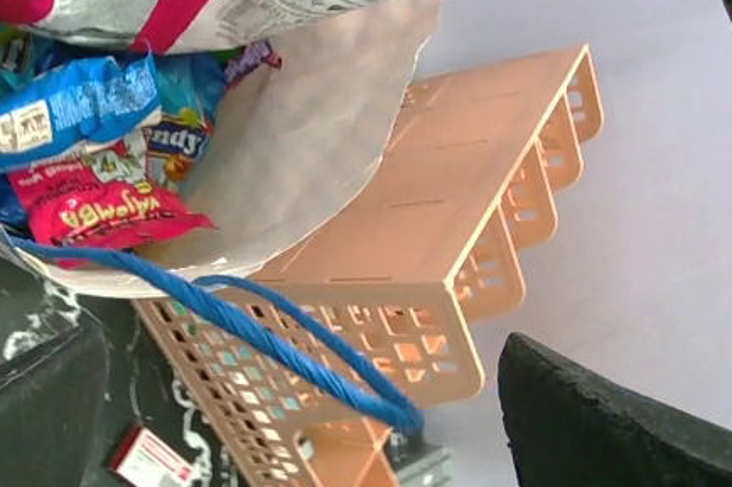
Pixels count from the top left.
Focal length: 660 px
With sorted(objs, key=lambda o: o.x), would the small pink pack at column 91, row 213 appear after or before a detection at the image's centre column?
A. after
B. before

B. before

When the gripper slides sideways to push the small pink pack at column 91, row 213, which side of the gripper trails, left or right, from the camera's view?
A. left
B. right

B. right

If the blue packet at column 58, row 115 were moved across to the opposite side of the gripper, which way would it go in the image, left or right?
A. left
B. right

B. right

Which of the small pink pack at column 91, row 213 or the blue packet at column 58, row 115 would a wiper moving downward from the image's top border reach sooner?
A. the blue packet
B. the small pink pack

A. the blue packet

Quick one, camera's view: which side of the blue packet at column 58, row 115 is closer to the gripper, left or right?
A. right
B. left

A. right

